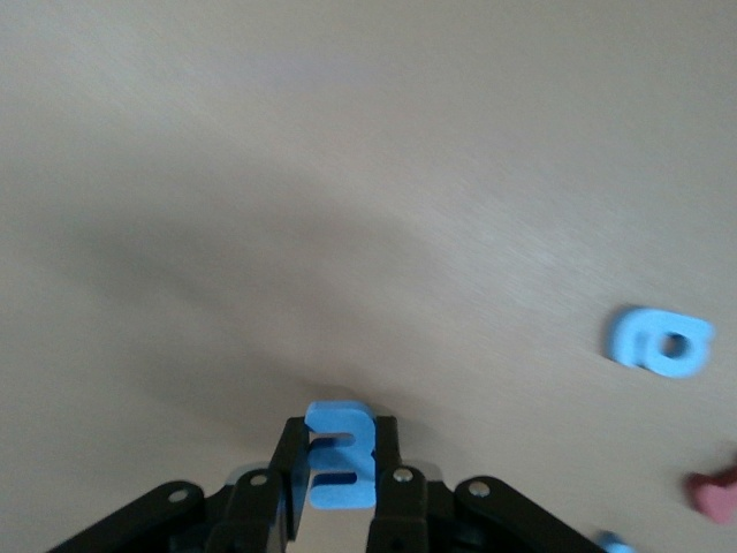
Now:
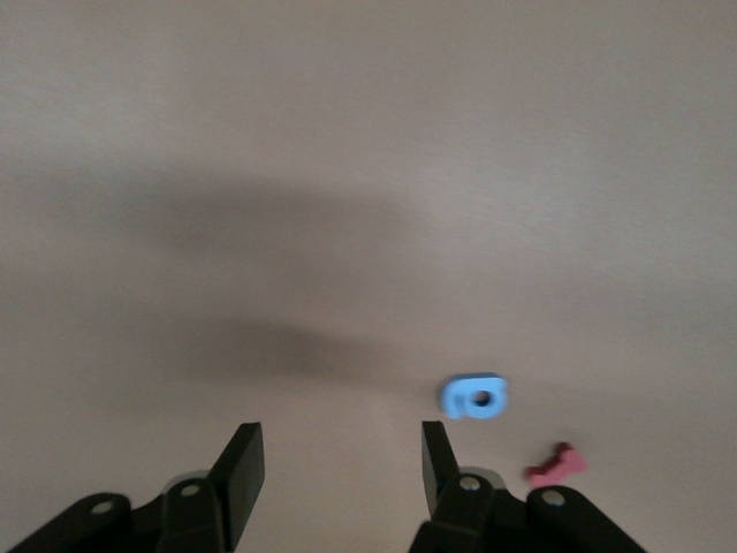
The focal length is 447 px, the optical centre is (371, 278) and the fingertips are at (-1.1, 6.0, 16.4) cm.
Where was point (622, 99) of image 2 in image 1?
out of view
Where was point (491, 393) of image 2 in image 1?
[689, 340]
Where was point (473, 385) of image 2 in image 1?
[666, 323]
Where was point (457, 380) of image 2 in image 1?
[644, 310]
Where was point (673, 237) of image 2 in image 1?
out of view
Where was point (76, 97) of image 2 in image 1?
out of view
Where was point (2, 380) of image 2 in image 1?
out of view
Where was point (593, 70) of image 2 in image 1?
out of view
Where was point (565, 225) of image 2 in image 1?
out of view
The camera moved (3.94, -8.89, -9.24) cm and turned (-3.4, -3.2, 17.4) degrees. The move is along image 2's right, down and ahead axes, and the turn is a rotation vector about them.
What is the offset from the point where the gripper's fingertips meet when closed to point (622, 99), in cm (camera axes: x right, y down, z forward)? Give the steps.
Match in image 1: out of view, so can't triangulate
Depth by eye: about 22.7 cm
Right of the camera: about 12.9 cm
Down from the camera: about -9.2 cm
From the fingertips = (right, down, depth) - fingertips = (12.9, -9.2, 22.7) - (-1.1, 6.0, 16.4) = (14.0, -15.2, 6.3) cm
Is that point where the fingertips would close? no
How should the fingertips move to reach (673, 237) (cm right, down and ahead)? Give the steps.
Match in image 1: out of view, so can't triangulate
Depth by eye: about 23.8 cm
Right of the camera: about 16.3 cm
Down from the camera: about -2.2 cm
From the fingertips = (right, down, depth) - fingertips = (16.3, -2.2, 23.8) - (-1.1, 6.0, 16.4) = (17.4, -8.2, 7.4) cm
Is that point where the fingertips would close? no
